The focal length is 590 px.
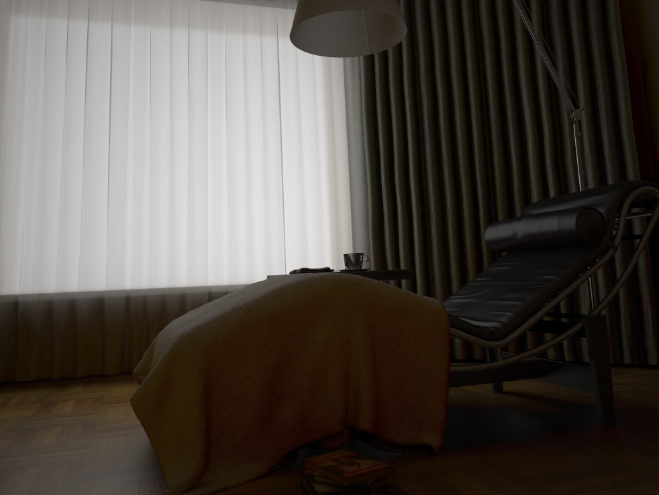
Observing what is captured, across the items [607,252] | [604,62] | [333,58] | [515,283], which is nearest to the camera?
[607,252]

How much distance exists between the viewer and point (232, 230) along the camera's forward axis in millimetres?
3445

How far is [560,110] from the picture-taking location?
3172 mm

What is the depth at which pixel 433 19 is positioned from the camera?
3.46 metres

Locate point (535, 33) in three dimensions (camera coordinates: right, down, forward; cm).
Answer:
(93, -97, 261)

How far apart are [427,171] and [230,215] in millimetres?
1180

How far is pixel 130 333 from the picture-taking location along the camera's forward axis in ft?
10.8

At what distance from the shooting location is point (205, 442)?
1.51 m

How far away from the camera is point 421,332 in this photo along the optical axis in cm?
175

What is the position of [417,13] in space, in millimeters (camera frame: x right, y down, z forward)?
(538, -1419, 3497)

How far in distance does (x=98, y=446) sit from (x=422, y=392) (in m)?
1.04

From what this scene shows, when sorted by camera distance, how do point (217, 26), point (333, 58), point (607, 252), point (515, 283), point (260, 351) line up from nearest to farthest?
point (260, 351) → point (607, 252) → point (515, 283) → point (217, 26) → point (333, 58)

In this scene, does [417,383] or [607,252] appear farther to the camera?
[607,252]

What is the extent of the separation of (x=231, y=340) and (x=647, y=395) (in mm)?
1689

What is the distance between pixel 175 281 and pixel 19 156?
1.07 m

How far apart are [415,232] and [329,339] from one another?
6.26 feet

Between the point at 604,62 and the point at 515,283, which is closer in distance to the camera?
the point at 515,283

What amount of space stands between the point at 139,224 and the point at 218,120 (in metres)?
0.76

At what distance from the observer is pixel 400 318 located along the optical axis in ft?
5.72

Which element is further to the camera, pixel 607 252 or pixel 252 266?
pixel 252 266

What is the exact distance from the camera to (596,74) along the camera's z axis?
307 centimetres

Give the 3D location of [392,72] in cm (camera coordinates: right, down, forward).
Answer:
(39, -107, 356)

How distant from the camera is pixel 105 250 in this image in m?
3.27
